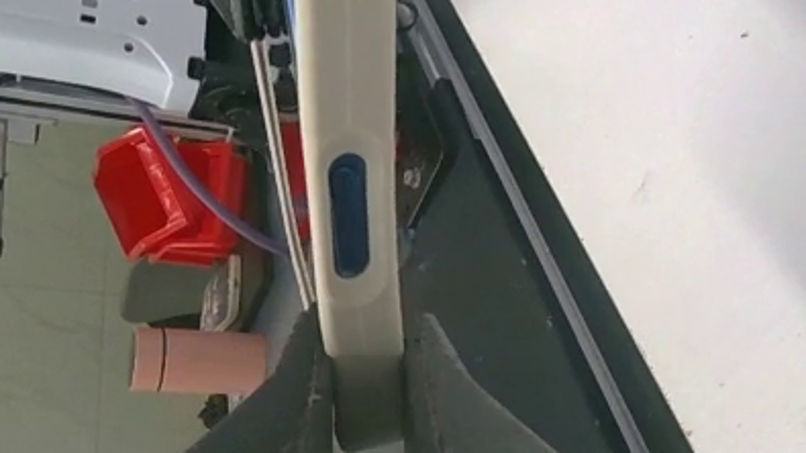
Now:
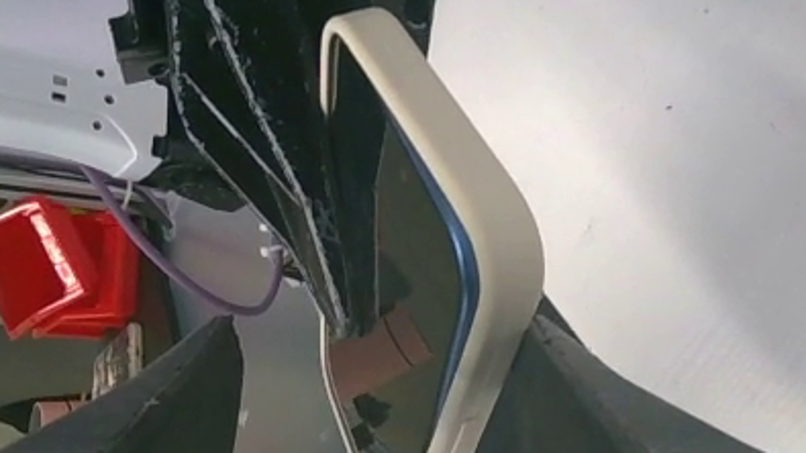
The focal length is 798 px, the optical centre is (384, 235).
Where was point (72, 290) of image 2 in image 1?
[175, 219]
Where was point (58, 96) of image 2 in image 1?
[87, 18]
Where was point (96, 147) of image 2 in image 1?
[131, 71]
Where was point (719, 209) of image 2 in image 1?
[791, 170]
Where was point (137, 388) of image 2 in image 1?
on the gripper
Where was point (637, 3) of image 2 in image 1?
out of view
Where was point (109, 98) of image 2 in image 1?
[142, 20]
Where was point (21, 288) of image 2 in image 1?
[134, 213]
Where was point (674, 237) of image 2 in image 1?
[734, 203]
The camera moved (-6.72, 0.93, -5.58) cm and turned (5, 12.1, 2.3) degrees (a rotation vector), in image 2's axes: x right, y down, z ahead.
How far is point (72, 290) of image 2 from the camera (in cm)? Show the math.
Same point in image 1: (175, 219)
Lens distortion: small
Corrected for the turn = (175, 219) rotated by (-5, -12.1, -2.3) degrees = (-19, 303)
Parallax in x = -19 - 72 = -91 px
Pixels from centre = -19 - 384 = -403 px
Depth = (focal length · move right - pixels from centre · move ahead) / parallax = (798 · (-6.72) - (-403) · (-5.58)) / (-91) = (-5362.56 - 2248.74) / (-91) = -7611.3 / (-91) = 83.6 cm
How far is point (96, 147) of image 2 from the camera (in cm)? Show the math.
Same point in image 1: (131, 71)
Lens distortion: small
Corrected for the turn = (131, 71) rotated by (-5, -12.1, -2.3) degrees = (-71, 145)
Parallax in x = -71 - 96 = -167 px
Pixels from centre = -71 - 384 = -455 px
Depth = (focal length · move right - pixels from centre · move ahead) / parallax = (798 · (-6.72) - (-455) · (-5.58)) / (-167) = (-5362.56 - 2538.9) / (-167) = -7901.46 / (-167) = 47.3 cm
